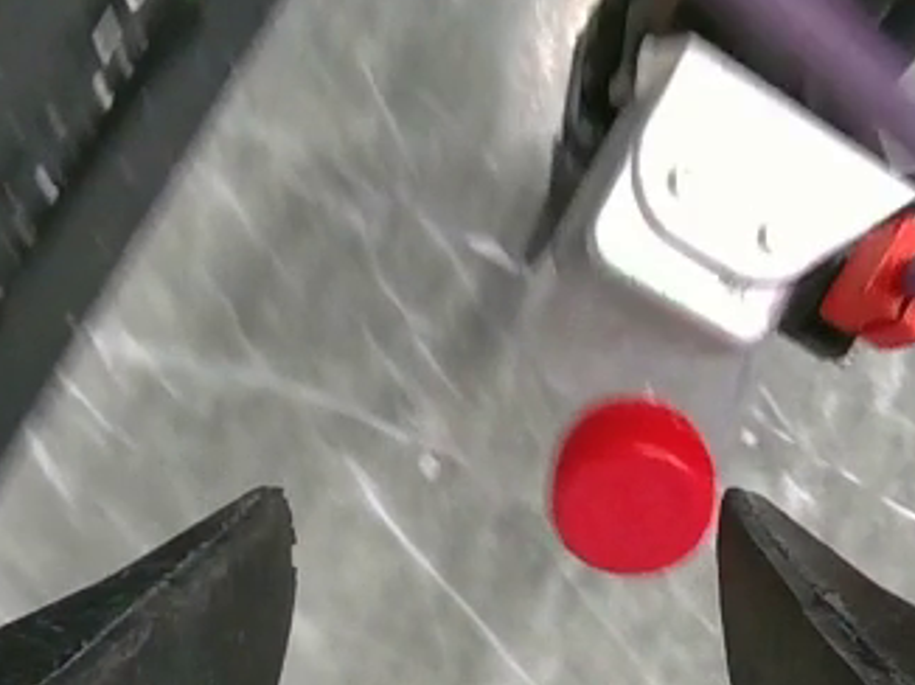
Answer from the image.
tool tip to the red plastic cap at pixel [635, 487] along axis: 31 mm
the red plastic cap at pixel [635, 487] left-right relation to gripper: Right
